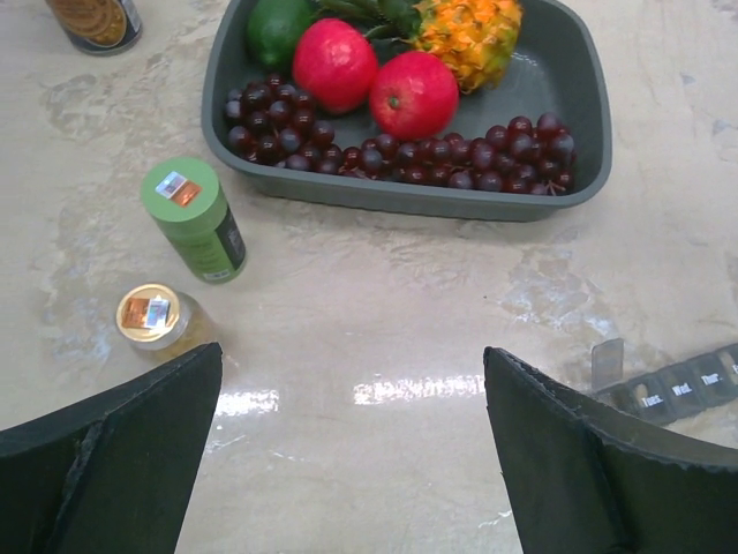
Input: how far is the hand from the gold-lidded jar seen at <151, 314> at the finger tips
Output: 17.1 cm
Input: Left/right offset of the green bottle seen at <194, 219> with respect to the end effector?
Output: 10.6 cm left
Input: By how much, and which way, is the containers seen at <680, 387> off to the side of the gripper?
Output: 24.9 cm right
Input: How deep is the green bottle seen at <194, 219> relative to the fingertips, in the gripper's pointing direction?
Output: 13.7 cm
